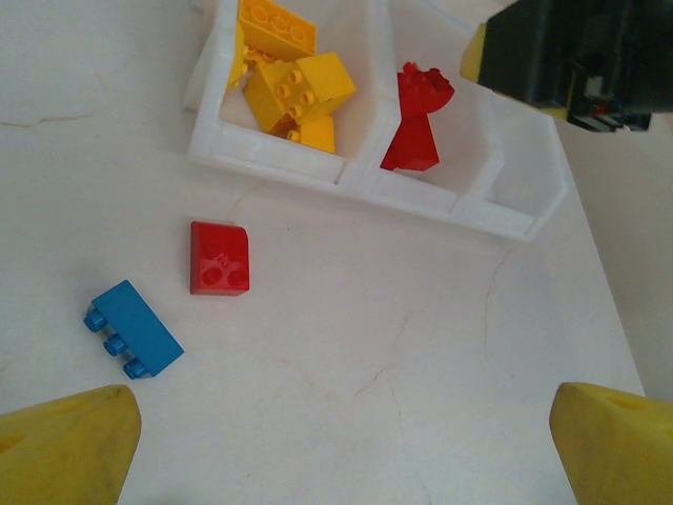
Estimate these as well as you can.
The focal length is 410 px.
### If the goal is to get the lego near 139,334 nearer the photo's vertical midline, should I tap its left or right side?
left

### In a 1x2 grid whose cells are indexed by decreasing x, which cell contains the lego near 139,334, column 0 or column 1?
column 1

